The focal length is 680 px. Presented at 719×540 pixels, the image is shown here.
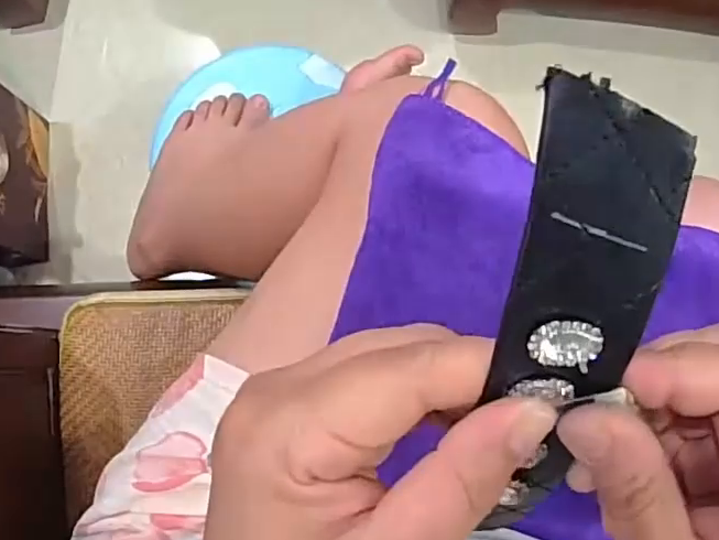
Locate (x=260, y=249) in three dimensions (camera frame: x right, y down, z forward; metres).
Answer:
(-0.070, -0.014, 0.475)

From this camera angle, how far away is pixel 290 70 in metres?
0.765

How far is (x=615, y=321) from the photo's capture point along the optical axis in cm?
15.0

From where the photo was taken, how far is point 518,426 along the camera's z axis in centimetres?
15.6

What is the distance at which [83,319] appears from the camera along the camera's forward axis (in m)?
0.534

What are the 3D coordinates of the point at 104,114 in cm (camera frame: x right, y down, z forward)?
(-40.5, -24.8, 99.9)

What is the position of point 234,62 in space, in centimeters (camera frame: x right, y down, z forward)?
(-15.0, -24.5, 76.9)

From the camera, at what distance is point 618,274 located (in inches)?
5.69

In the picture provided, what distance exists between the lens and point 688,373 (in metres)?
0.152

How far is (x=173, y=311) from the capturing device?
21.09 inches

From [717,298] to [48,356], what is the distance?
19.96 inches

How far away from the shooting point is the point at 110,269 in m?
0.992

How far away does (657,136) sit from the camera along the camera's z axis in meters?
0.133
